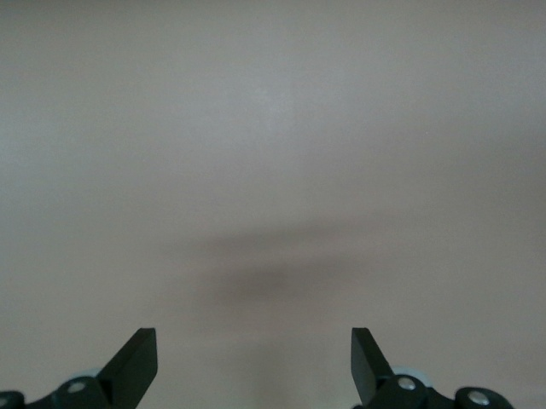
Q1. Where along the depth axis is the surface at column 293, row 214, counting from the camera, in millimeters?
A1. The surface at column 293, row 214 sits 587 millimeters from the camera.

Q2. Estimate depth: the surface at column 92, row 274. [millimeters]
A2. The z-distance from the camera to the surface at column 92, row 274 is 607 millimeters.

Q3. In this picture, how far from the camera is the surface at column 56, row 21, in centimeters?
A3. The estimated depth of the surface at column 56, row 21 from the camera is 53.7 centimeters.

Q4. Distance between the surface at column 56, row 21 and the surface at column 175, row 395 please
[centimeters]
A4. The vector from the surface at column 56, row 21 to the surface at column 175, row 395 has a length of 70.3 centimeters.

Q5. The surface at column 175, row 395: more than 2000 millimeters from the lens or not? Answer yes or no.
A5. No

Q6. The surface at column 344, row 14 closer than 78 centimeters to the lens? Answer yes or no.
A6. Yes

